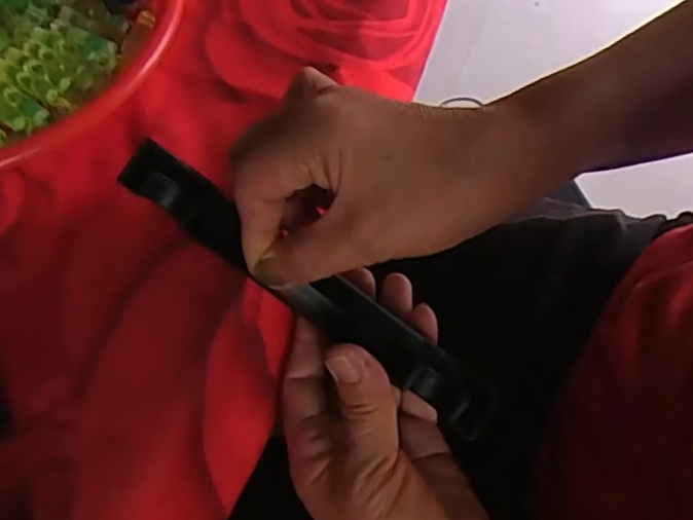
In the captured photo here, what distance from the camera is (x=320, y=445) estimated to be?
29.9 cm

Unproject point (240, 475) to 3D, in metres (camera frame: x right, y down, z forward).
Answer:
(-0.051, 0.102, 0.318)

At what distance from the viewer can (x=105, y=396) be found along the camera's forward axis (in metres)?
0.294

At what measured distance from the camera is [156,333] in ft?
1.006

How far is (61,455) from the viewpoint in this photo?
0.280m

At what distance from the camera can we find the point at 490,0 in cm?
116.0

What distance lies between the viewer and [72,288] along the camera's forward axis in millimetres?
314

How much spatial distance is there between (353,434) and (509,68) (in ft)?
3.264

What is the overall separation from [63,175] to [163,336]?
11.0 centimetres

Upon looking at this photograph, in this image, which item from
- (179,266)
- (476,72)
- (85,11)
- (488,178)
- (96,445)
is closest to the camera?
(488,178)

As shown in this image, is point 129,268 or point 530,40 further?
point 530,40

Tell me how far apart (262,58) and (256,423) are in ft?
0.683

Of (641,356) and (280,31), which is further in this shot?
(280,31)

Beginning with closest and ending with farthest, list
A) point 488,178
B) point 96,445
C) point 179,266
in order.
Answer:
point 488,178 < point 96,445 < point 179,266

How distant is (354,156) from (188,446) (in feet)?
0.495

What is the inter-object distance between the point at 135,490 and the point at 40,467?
4.0 cm

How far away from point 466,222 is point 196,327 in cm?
13.4

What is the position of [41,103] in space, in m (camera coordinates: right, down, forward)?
(-0.159, -0.082, 0.349)

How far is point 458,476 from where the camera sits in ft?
1.019

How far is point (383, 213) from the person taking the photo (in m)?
0.253

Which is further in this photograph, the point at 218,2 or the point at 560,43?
the point at 560,43

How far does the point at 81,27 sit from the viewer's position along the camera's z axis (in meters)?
0.376

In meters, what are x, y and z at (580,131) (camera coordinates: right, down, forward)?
(0.093, -0.051, 0.267)
